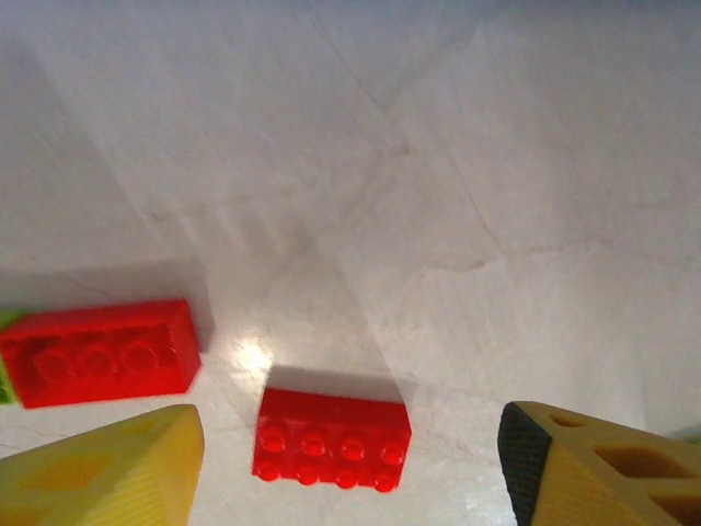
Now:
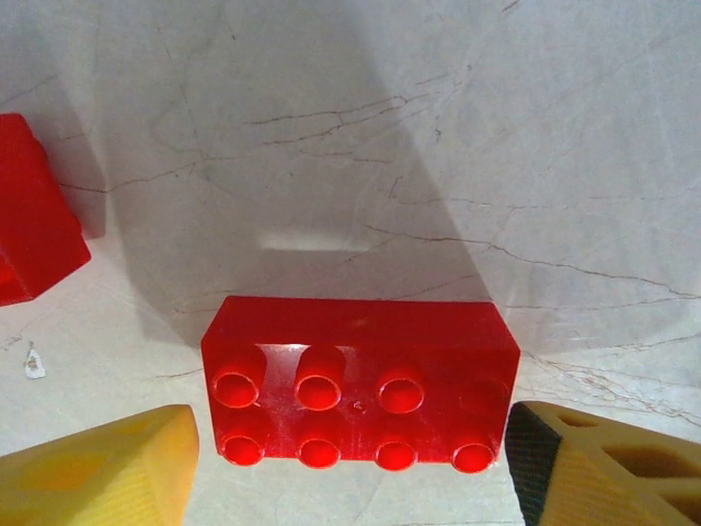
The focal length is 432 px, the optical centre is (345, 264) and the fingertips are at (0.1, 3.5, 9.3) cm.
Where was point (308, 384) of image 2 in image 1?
[309, 442]
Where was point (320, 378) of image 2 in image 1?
[315, 440]
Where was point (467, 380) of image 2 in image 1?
[389, 445]
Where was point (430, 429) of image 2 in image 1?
[365, 469]
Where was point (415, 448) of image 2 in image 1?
[357, 478]
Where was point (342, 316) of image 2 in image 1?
[328, 406]
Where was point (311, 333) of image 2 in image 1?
[312, 415]
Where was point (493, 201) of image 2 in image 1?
[409, 354]
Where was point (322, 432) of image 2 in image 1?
[311, 466]
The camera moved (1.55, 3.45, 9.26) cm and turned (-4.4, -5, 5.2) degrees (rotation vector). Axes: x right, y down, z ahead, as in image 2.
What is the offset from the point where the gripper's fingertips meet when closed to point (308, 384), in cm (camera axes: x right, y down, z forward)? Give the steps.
In image 1: (309, 442)
Lens distortion: small
Without the rotation = (309, 442) rotated by (4.4, 5, -5.2) degrees = (362, 405)
Parallax in x = 362 - 308 = 54 px
Pixels from centre = 362 - 345 = 17 px
Depth = (focal length * move right - pixels from centre * move ahead) / parallax = (432 * 1.55 - 17 * 9.26) / 54 = (669.6 - 157.42) / 54 = 512.18 / 54 = 9.5 cm
Right of the camera = (x - centre x) * depth / focal length = (308 - 345) * 9.5 / 432 = -0.8 cm
Down from the camera = (y - centre y) * depth / focal length = (384 - 264) * 9.5 / 432 = 2.6 cm
From the fingertips = (right, down, depth) - fingertips = (-0.8, 2.6, 9.5) - (0.1, 3.5, 9.3) = (-0.9, -0.9, 0.2) cm
Is that point where the fingertips would close? maybe
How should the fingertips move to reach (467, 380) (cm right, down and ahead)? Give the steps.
In image 1: (389, 445)
Lens distortion: small
Without the rotation = (389, 445) rotated by (4.4, 5, -5.2) degrees = (440, 403)
Parallax in x = 440 - 467 = -27 px
Pixels from centre = 440 - 345 = 95 px
Depth = (focal length * move right - pixels from centre * move ahead) / parallax = (432 * 1.55 - 95 * 9.26) / (-27) = (669.6 - 879.7) / (-27) = -210.1 / (-27) = 7.8 cm
Right of the camera = (x - centre x) * depth / focal length = (467 - 345) * 7.8 / 432 = 2.2 cm
Down from the camera = (y - centre y) * depth / focal length = (380 - 264) * 7.8 / 432 = 2.1 cm
From the fingertips = (right, down, depth) - fingertips = (2.2, 2.1, 7.8) - (0.1, 3.5, 9.3) = (2.1, -1.4, -1.5) cm
Is that point where the fingertips would close? no
